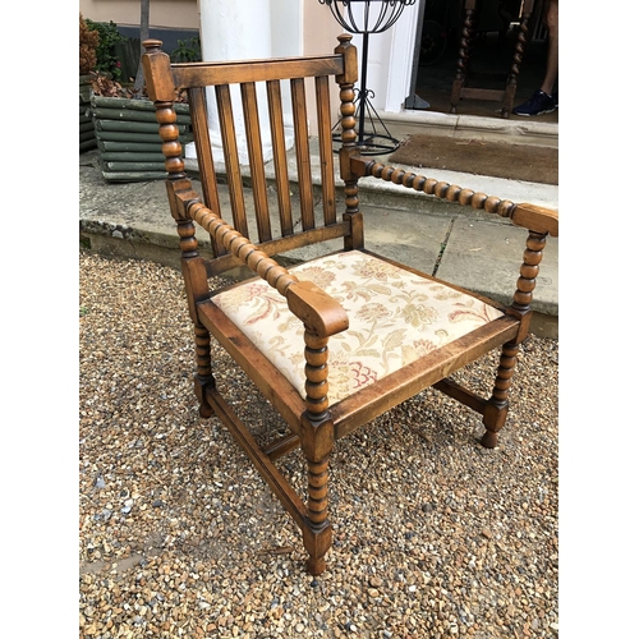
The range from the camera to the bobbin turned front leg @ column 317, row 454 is 4.6 feet.
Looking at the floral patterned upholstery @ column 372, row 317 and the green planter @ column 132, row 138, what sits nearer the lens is the floral patterned upholstery.
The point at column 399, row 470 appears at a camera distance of 6.0 feet.
